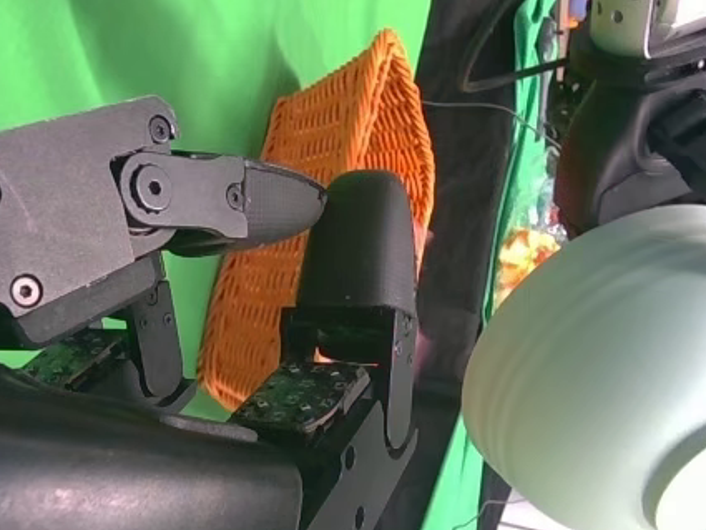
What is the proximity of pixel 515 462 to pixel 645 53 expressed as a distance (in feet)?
0.666

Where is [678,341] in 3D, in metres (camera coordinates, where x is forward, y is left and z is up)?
(0.288, -0.142, -0.034)

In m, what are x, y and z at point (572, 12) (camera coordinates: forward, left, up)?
(3.168, -1.022, 1.179)

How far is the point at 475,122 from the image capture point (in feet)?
3.444

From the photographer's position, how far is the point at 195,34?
0.354 metres

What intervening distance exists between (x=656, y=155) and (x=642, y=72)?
1.74 inches

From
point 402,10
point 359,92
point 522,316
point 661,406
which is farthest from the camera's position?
point 402,10

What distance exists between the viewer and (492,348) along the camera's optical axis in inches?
13.54

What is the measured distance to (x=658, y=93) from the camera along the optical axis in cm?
30.7

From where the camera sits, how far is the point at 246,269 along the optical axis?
38.7cm

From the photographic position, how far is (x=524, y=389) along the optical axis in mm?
324

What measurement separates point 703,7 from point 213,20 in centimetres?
24.2

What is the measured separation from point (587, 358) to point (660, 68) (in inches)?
5.19

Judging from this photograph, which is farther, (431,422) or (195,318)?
(431,422)

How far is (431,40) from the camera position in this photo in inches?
43.47

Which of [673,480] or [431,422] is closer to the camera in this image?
[673,480]

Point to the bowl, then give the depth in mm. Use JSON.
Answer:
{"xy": [652, 366], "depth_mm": 290}

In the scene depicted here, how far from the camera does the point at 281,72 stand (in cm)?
45.7
